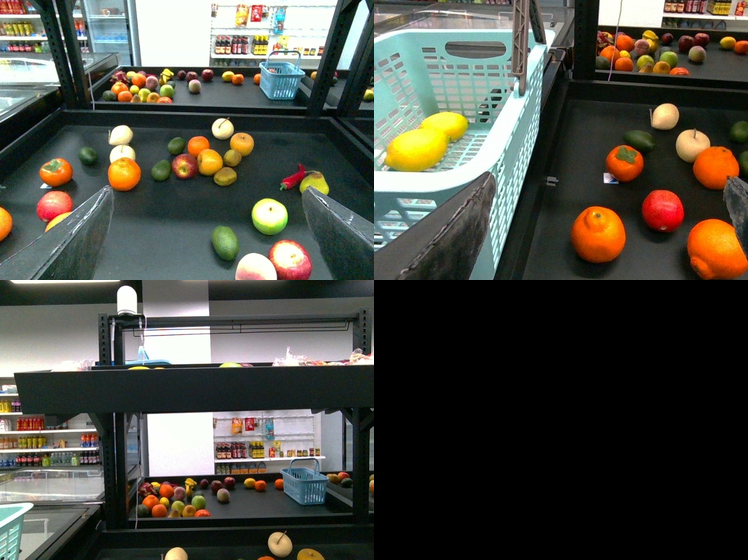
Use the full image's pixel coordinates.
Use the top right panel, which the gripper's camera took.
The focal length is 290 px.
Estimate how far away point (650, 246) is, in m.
0.533
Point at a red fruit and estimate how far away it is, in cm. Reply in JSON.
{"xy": [661, 210], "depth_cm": 53.8}
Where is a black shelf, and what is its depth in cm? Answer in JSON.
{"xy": [570, 164], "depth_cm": 73.2}
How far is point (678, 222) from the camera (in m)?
0.544
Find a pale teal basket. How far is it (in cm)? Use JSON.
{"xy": [509, 134], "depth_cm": 21.9}
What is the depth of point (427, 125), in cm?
48.5
